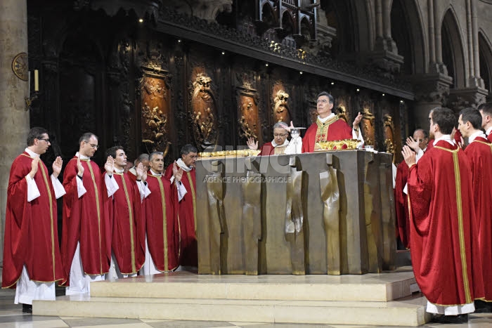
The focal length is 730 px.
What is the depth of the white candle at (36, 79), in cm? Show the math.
Opposite edges: (36, 69), (36, 91)
Actual span ≈ 26.7 cm
Span in pixels = 91 - 69 = 22 px
Distance = focal length * actual span / span in pixels = 730 * 26.7 / 22 = 886.0 cm
